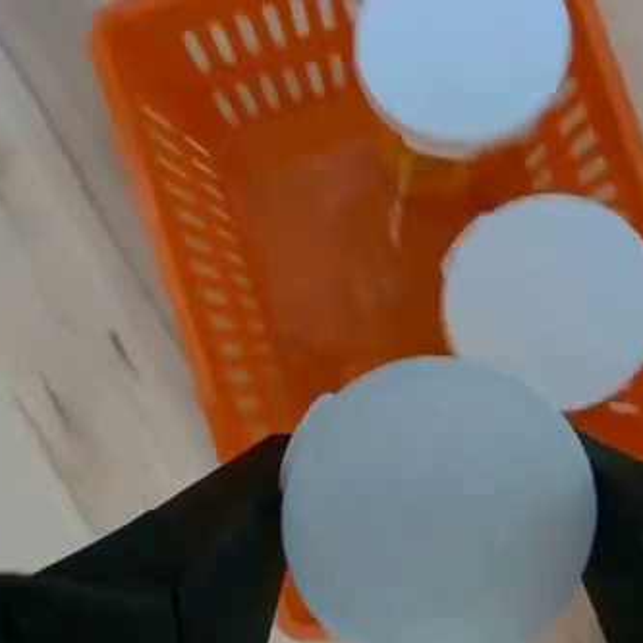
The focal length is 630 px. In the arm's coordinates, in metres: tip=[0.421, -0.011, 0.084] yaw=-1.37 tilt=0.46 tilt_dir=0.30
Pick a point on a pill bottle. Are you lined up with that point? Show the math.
Pill bottle: pixel (433, 512)
Spot straight below the gripper: (433, 462)
Offset right in the picture ≈ -0.001 m
Offset up in the picture ≈ -0.005 m
Picture right, in the arm's axes = (cos(yaw), sin(yaw)) = (cos(-1.37), sin(-1.37)) = (0.199, -0.980)
Picture up, in the arm's axes = (-sin(yaw), cos(yaw)) = (0.980, 0.199)
Move = offset right × picture right + offset up × picture up = -0.001 × (0.199, -0.980) + (-0.005) × (0.980, 0.199) = (-0.005, 0.000) m
Target = tip + move = (0.421, -0.011) + (-0.005, 0.000) = (0.416, -0.011) m
Length of the move = √((-0.005)² + 0.000²) = 0.005 m
Lined up (within 0.02 m)? 0.005 < 0.02, so yes
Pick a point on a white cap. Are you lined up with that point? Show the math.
White cap: pixel (331, 481)
Spot straight below the gripper: (433, 462)
Offset right in the picture ≈ -0.015 m
Offset up in the picture ≈ -0.001 m
Picture right, in the arm's axes = (cos(yaw), sin(yaw)) = (cos(-1.37), sin(-1.37)) = (0.199, -0.980)
Picture up, in the arm's axes = (-sin(yaw), cos(yaw)) = (0.980, 0.199)
Move = offset right × picture right + offset up × picture up = -0.015 × (0.199, -0.980) + (-0.001) × (0.980, 0.199) = (-0.004, 0.015) m
Target = tip + move = (0.421, -0.011) + (-0.004, 0.015) = (0.417, 0.004) m
Length of the move = √((-0.004)² + 0.015²) = 0.016 m
Lined up (within 0.02 m)? 0.016 < 0.02, so yes
